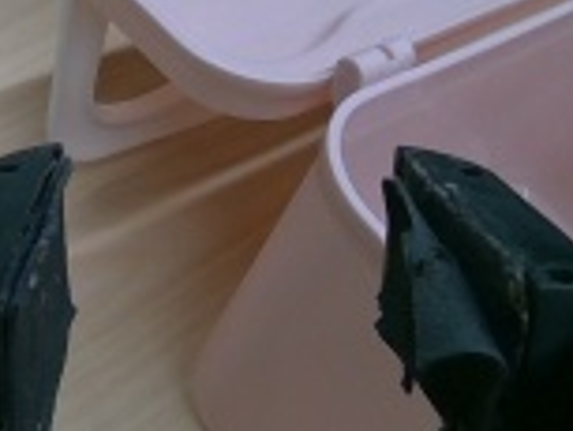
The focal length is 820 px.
camera distance: the surface at (80, 118) less than the surface at (338, 406)? Write 1 for yes and 0 for no.
Answer:
0
how far past the surface at (413, 245) is the surface at (425, 73), depth-wise
No need to be exact. Spell it out.
Answer:
eleven centimetres
does the camera sit more than 10 centimetres from the surface at (200, 369)
Write 1 for yes and 0 for no.
Answer:
1
What's the depth to the surface at (170, 290)? No need to be exact. Spell it out.
Answer:
twenty-nine centimetres
Report the depth value at the surface at (177, 387). No need to be exact. Spell it out.
Answer:
twenty-seven centimetres
